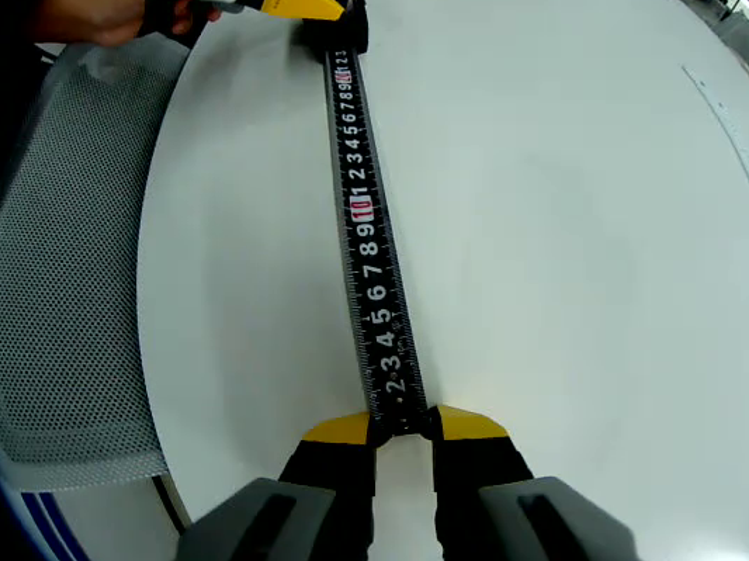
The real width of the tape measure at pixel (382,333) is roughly 2.3 cm.
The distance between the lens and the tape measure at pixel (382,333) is 11.8 cm.
